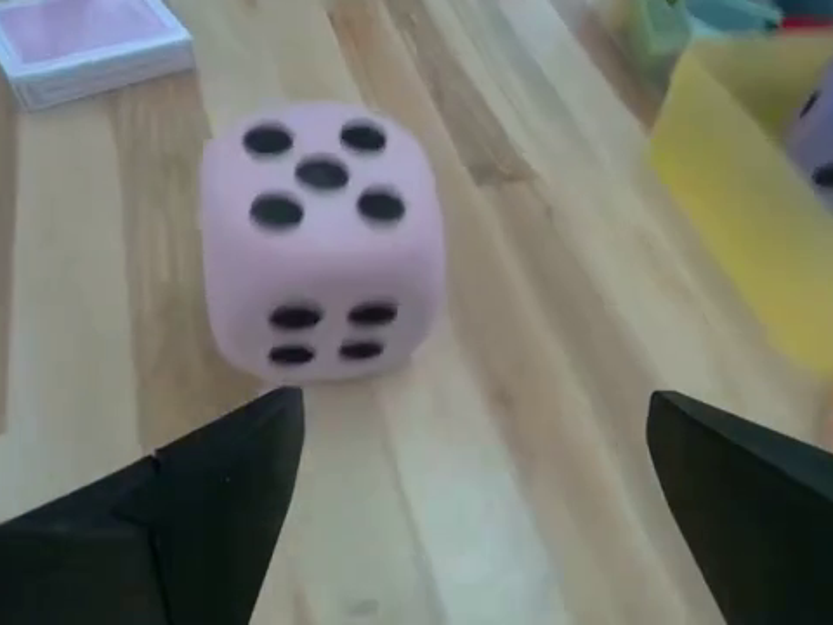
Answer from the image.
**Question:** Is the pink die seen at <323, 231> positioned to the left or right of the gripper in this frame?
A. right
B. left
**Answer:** B

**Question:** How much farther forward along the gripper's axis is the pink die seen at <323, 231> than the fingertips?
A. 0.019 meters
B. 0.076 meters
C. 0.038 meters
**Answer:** B

